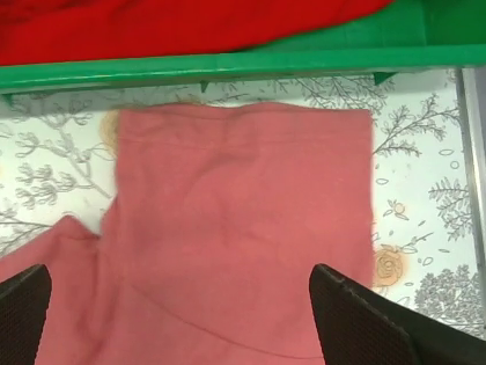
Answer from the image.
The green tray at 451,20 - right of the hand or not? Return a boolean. True
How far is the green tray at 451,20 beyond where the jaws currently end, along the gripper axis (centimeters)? About 21.6 cm.
